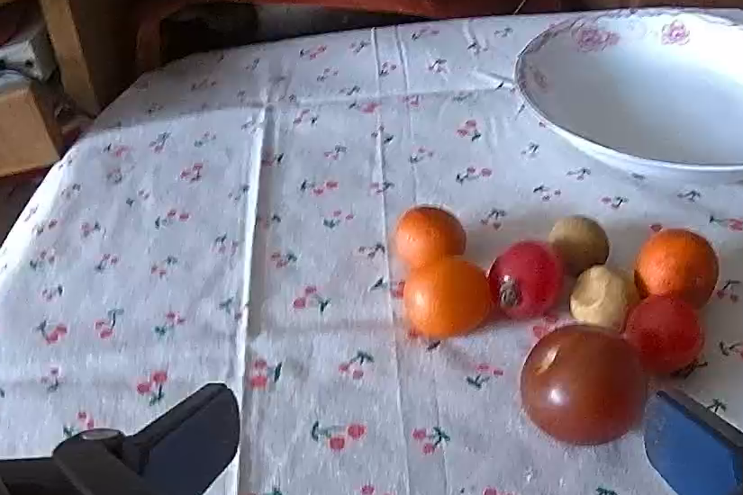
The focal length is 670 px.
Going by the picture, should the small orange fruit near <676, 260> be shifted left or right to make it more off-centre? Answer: right
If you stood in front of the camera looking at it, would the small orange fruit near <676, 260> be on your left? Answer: yes
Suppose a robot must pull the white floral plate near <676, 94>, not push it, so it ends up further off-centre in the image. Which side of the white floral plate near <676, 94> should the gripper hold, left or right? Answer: right
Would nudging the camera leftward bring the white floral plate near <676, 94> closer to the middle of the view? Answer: no
